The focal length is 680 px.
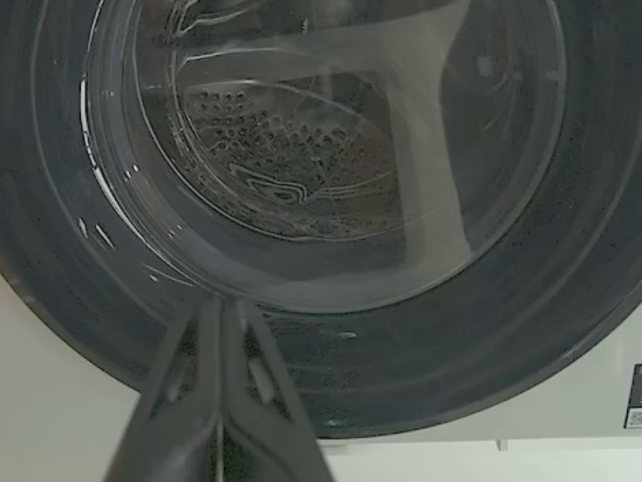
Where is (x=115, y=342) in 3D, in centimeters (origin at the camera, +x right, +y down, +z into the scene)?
(-14.3, 7.2, 46.4)

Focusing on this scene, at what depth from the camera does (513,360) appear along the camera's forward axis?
45.4 centimetres

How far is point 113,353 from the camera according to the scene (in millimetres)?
466

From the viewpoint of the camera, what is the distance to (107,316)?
460 millimetres

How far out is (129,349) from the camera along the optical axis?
1.522 feet

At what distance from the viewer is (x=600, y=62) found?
0.395m

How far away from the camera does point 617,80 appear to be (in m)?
0.393

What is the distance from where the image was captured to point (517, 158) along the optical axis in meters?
0.445

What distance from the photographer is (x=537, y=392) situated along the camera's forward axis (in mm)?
481

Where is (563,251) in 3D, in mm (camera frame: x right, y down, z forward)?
(144, 7, 434)

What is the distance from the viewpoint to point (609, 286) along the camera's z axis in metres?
0.429
